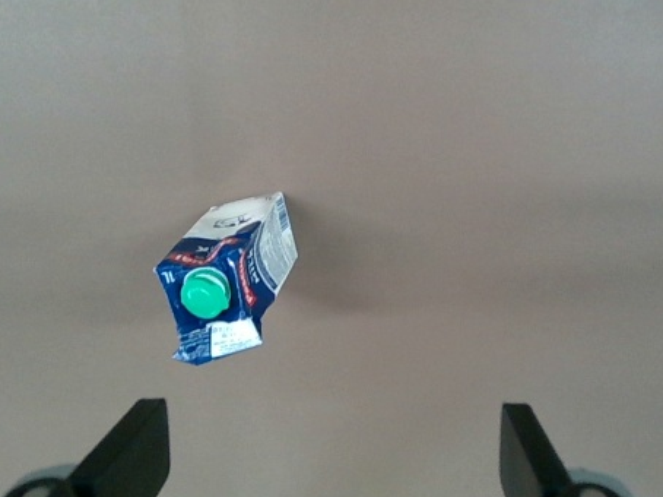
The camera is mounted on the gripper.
Distance of pixel (54, 222) from the lens?
0.588m

I need to know: is pixel (462, 388) over 1m from the camera? (Y/N)
N

Is pixel (256, 34) less than 1.1m from the camera? (Y/N)
Y

which is deeper pixel (251, 0) or pixel (339, 307)
Pixel (339, 307)

What's the depth of pixel (200, 40) in this frame?
0.527m

